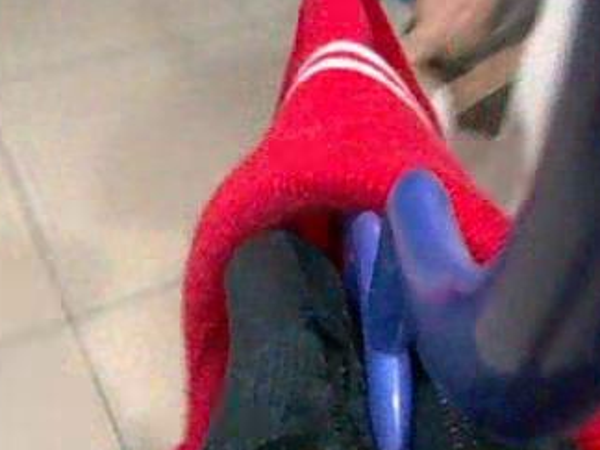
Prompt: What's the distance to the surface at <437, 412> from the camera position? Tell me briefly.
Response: Depth: 6.3cm.

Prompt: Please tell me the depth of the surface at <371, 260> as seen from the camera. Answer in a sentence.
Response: I'd estimate 8.1cm.

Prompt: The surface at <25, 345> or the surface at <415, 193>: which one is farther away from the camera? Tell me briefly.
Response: Farther: the surface at <25, 345>

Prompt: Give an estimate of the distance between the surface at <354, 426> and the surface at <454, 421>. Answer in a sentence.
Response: It's about 0.8cm.

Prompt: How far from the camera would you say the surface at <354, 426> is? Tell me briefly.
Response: 6.1cm.

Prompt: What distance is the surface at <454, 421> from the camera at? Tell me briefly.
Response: Around 6.2cm.

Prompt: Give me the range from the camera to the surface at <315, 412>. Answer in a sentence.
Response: It's 6.1cm away.

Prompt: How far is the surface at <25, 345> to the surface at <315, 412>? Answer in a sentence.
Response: They're about 94.8cm apart.

